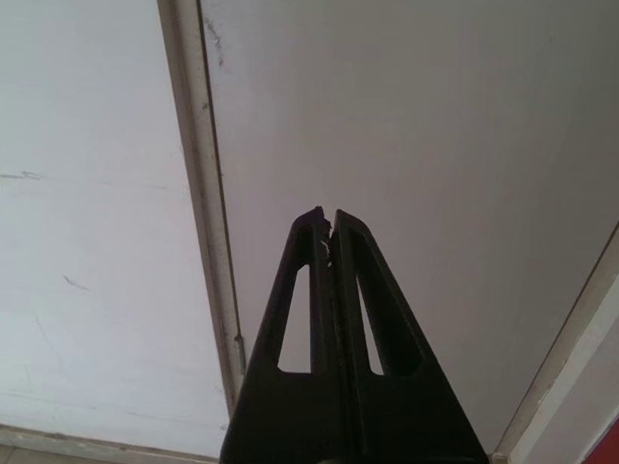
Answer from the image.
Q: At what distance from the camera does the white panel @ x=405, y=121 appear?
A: Approx. 57.2 centimeters.
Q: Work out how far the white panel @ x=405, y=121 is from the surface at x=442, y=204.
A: Approx. 12.6 centimeters.
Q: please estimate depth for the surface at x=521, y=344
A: Approx. 78.1 centimeters.
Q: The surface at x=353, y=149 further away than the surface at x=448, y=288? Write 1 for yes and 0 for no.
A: 0
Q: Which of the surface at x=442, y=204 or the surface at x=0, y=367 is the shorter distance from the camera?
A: The surface at x=442, y=204.
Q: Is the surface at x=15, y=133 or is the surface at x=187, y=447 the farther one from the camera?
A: The surface at x=187, y=447.
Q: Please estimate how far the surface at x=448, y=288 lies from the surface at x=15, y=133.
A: Approx. 61.7 centimeters.
